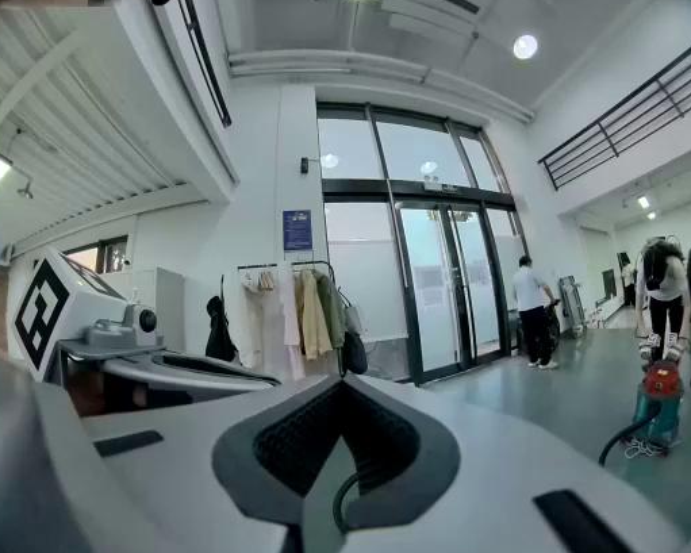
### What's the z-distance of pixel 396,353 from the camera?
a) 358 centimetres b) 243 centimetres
b)

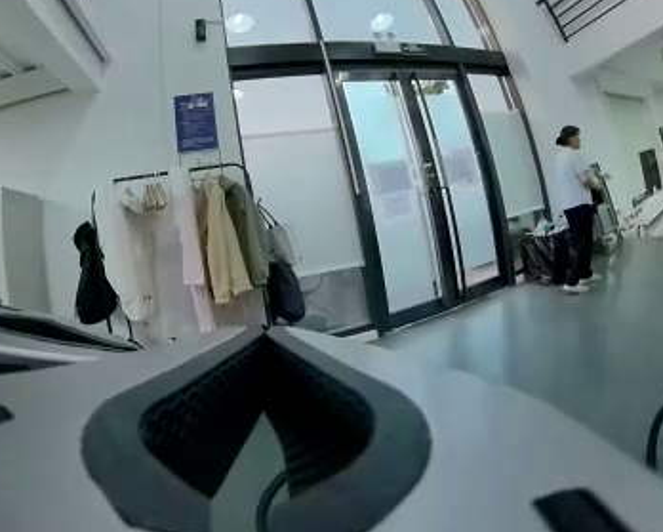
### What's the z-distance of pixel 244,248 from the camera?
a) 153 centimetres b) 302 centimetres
a)

